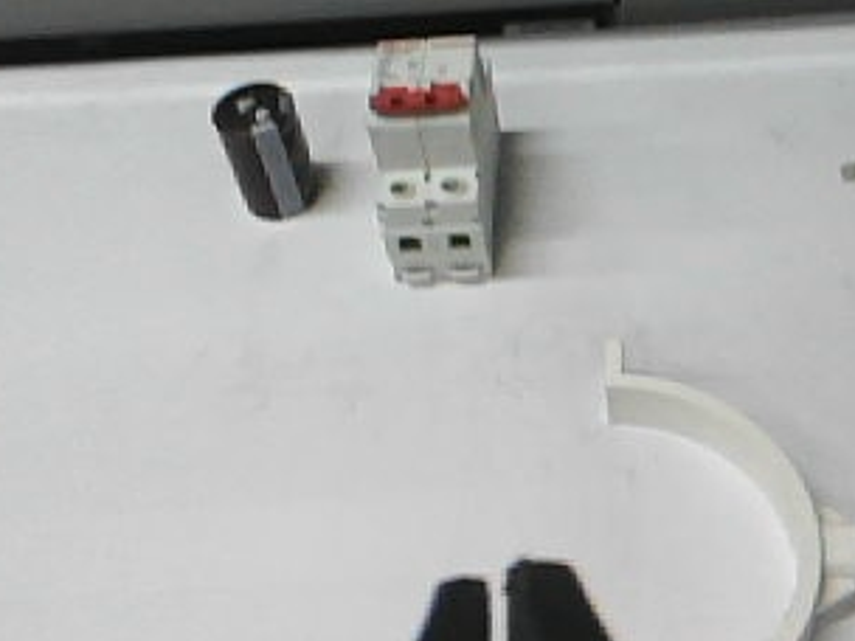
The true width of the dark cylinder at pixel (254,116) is 2.7 cm.
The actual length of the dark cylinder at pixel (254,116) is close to 5.0 cm.
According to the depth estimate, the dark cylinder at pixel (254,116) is 49.3 cm from the camera.
